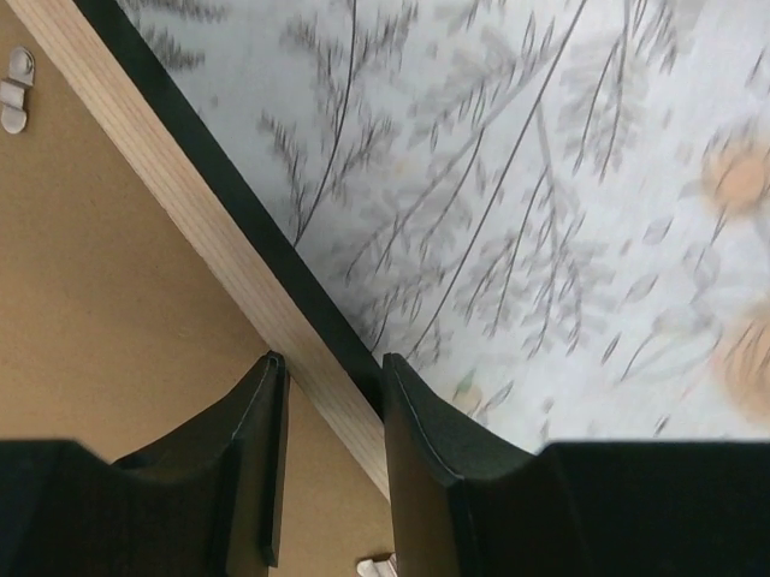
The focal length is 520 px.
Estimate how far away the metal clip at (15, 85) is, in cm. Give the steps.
Actual span ~ 2.4 cm
Opposite edges: (8, 133), (22, 47)
Span in the image = sqrt((22 - 8)**2 + (133 - 47)**2) = 87 px
Distance = focal length * actual span / span in the image = 520 * 2.4 / 87 = 14.3 cm
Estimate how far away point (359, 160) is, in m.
0.139
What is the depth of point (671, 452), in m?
0.033
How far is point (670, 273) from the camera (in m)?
0.132
